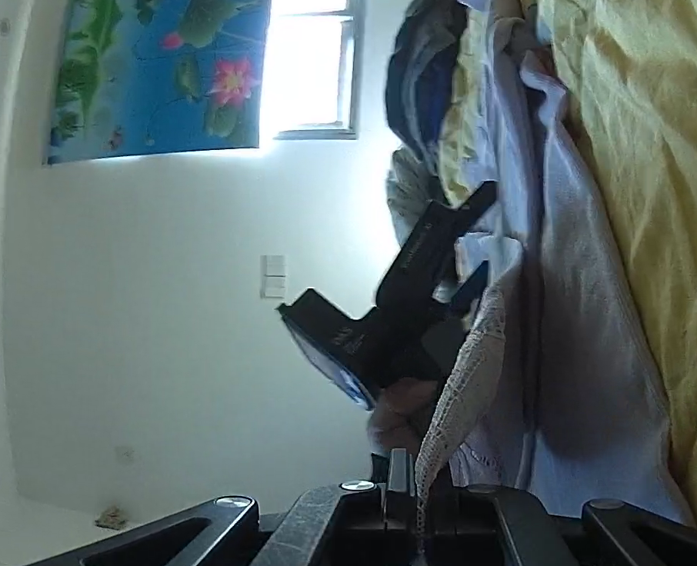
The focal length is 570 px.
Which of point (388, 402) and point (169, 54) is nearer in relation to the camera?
point (388, 402)

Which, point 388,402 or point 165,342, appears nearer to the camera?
point 388,402

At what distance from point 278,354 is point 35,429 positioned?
1453 mm

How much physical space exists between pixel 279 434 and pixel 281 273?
690mm

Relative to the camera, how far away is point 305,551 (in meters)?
0.072

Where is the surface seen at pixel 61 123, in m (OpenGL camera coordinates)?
(-1.427, 0.802, -2.520)

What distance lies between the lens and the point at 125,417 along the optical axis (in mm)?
2523

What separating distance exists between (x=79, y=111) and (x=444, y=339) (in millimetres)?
2686

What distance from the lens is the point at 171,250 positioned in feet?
8.037

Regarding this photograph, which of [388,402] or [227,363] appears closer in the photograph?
[388,402]

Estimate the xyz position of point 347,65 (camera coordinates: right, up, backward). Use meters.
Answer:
(-0.021, 0.915, -2.303)

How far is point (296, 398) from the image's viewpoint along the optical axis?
2.386 meters

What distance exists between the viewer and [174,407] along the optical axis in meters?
2.479

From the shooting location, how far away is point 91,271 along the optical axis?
99.12 inches

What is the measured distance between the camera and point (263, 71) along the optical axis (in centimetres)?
234.1

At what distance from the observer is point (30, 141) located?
8.386 ft

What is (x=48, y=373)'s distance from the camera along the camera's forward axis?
2.586 metres

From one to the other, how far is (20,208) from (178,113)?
996 millimetres

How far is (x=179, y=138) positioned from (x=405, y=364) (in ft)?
7.549

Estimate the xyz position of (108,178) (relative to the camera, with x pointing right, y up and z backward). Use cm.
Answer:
(-112.5, 49.9, -249.0)

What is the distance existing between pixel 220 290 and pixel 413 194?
1.330 m
